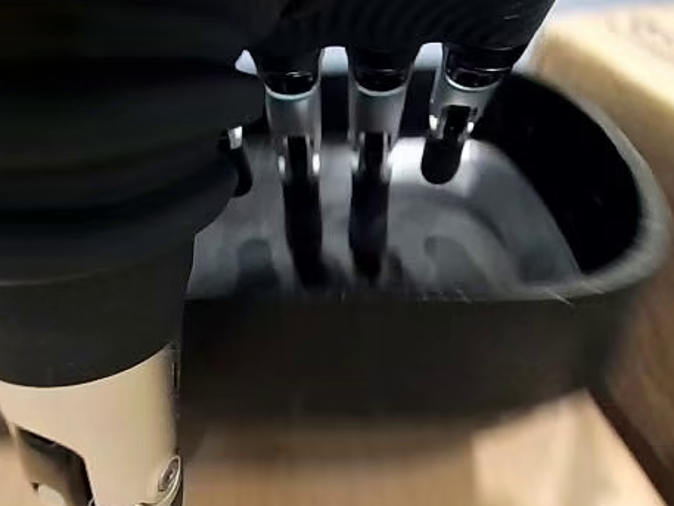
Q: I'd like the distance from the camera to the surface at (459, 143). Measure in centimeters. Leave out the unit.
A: 14.5
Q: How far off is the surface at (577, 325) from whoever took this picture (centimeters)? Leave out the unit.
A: 13.0
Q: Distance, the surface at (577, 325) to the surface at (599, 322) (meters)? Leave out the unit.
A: 0.007
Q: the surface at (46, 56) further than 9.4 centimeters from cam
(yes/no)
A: no
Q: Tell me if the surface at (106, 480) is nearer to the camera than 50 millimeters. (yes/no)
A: no
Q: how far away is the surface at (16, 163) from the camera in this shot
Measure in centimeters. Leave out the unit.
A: 4.6
